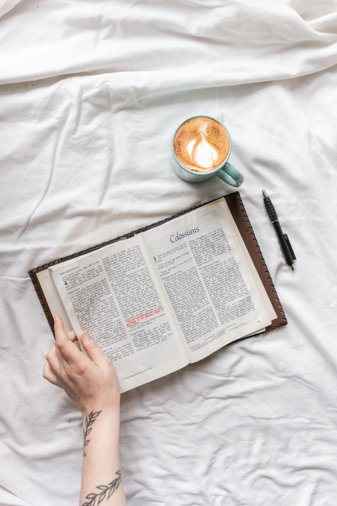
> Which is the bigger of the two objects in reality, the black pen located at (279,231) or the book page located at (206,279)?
the book page
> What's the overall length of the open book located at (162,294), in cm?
roughly 32.6 cm
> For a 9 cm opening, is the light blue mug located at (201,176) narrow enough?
no
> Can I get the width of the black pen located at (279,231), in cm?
roughly 1.0 cm
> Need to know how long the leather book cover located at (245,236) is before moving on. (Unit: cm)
roughly 37.5 cm
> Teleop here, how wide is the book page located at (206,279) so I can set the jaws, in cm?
roughly 14.4 cm
